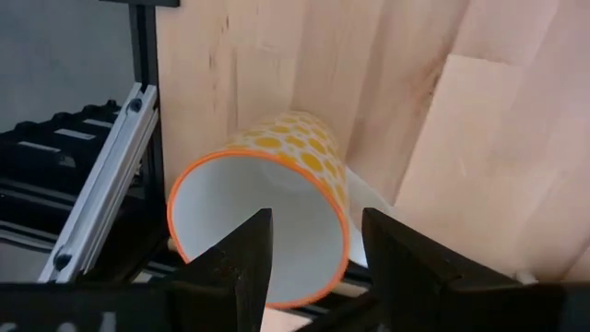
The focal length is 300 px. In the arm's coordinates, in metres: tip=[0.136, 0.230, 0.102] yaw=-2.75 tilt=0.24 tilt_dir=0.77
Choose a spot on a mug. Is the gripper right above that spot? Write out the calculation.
Mug: pixel (293, 156)
Spot straight below the gripper: (327, 193)
Error right in the image ≈ -0.015 m
Error up in the image ≈ 0.015 m
Image right, in the arm's axes = (cos(yaw), sin(yaw)) = (cos(-2.75), sin(-2.75)) = (-0.924, -0.382)
Image up, in the arm's axes = (-sin(yaw), cos(yaw)) = (0.382, -0.924)
Move = error right × image right + error up × image up = -0.015 × (-0.924, -0.382) + 0.015 × (0.382, -0.924) = (0.020, -0.008) m
Goal = tip + move = (0.136, 0.230) + (0.020, -0.008) = (0.156, 0.222) m
Length of the move = √(0.020² + (-0.008)²) = 0.022 m
Lined up (within 0.02 m)? 0.022 ≥ 0.02, so no
